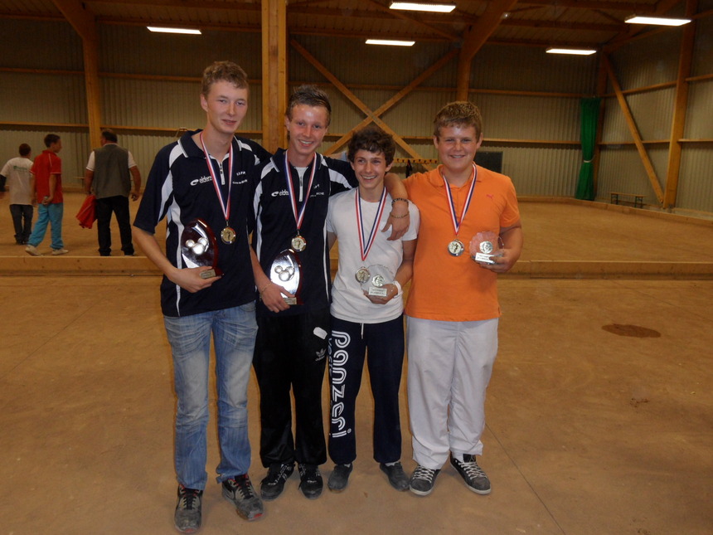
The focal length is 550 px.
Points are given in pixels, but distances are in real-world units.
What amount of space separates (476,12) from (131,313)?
49.6 ft

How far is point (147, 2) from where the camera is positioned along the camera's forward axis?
15.8m

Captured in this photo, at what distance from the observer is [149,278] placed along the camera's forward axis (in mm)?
6855

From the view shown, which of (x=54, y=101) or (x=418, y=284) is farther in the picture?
(x=54, y=101)

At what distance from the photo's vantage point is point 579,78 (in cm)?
1962

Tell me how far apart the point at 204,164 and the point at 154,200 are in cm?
24

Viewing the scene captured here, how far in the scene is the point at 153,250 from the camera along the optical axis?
211 centimetres

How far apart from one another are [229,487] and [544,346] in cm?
305

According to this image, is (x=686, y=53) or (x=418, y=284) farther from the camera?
(x=686, y=53)

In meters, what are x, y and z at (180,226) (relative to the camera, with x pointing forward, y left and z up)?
(2.18, 0.70, 0.16)

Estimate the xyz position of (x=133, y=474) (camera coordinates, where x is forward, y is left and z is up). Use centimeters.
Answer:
(265, 108, -100)

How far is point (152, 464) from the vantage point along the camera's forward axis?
9.04 feet

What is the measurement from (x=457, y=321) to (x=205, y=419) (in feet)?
3.86

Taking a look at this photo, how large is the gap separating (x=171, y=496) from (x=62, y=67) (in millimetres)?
18896

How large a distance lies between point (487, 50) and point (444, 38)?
1.64 meters

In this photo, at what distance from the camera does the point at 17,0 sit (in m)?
16.7

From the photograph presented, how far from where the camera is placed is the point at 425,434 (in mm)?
2627

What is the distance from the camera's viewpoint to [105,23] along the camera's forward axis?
683 inches

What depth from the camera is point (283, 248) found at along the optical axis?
2352 millimetres

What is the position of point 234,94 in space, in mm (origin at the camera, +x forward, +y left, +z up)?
(2121, 472, 669)

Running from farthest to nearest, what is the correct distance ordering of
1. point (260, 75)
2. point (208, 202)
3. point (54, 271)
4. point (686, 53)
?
point (260, 75), point (686, 53), point (54, 271), point (208, 202)

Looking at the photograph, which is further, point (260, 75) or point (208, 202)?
point (260, 75)

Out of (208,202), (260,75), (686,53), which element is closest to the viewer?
(208,202)
